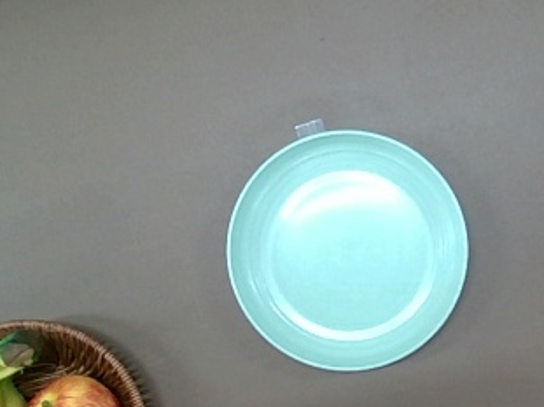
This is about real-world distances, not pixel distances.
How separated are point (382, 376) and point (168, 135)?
278 mm

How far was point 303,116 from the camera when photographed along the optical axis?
590 millimetres

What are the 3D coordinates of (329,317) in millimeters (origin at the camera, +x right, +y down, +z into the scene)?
(49, 96, 567)

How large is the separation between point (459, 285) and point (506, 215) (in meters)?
0.074

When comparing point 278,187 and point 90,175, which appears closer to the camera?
point 278,187

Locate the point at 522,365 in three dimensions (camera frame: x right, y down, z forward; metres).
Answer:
(0.211, 0.137, 0.542)

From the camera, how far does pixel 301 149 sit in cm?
56.8

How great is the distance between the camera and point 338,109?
1.918ft

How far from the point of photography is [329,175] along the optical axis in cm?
57.6

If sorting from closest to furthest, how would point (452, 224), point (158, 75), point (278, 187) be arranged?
point (452, 224) < point (278, 187) < point (158, 75)

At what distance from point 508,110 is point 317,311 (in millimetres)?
232

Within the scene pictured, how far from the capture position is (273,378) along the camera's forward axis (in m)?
0.582

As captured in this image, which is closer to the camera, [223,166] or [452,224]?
[452,224]

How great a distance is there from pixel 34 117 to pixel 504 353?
45.7 centimetres

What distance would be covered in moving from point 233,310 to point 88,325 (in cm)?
13.1

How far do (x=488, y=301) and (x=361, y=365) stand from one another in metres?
0.121

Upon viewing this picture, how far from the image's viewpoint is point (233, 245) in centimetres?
57.1

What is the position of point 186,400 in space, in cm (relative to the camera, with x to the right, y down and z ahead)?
(-7.5, 17.4, 59.5)

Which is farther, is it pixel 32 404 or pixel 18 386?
pixel 18 386

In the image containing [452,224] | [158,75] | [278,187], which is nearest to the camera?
[452,224]

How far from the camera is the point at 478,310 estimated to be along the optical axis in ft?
1.811

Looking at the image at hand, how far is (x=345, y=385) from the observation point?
569 millimetres

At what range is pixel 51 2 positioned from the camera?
0.637 m
